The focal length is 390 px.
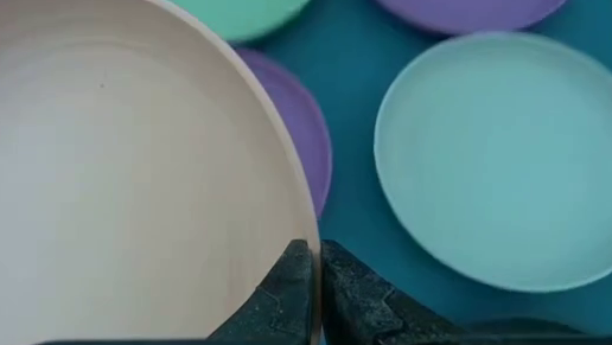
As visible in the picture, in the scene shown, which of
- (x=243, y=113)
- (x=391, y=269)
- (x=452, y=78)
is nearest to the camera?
(x=243, y=113)

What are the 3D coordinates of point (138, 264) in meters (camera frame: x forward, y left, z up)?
(0.135, 0.061, -0.034)

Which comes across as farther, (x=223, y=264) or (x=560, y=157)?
(x=560, y=157)

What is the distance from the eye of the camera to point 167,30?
0.12 m

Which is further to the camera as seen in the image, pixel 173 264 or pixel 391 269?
pixel 391 269

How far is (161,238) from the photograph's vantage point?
133 mm

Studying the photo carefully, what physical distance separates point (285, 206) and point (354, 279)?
0.04m

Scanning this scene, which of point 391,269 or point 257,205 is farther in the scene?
point 391,269

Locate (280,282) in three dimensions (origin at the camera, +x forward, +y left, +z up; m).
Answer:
(0.074, 0.005, -0.022)

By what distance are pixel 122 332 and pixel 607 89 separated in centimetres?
35.0

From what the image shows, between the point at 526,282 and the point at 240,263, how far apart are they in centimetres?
21.2

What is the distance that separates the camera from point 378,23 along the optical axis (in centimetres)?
34.2

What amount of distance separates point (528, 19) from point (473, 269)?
0.21 m

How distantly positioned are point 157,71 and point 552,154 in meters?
0.29

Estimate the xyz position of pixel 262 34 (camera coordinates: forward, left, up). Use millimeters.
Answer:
(322, 36, 114)

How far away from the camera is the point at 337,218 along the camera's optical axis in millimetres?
286

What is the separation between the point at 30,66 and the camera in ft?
0.44

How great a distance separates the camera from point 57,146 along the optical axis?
0.449 ft

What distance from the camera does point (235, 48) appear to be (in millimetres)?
331

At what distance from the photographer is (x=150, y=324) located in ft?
0.43

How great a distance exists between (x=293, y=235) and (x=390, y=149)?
193mm

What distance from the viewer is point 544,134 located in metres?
0.30

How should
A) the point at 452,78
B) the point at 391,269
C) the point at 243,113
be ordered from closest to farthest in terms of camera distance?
1. the point at 243,113
2. the point at 391,269
3. the point at 452,78
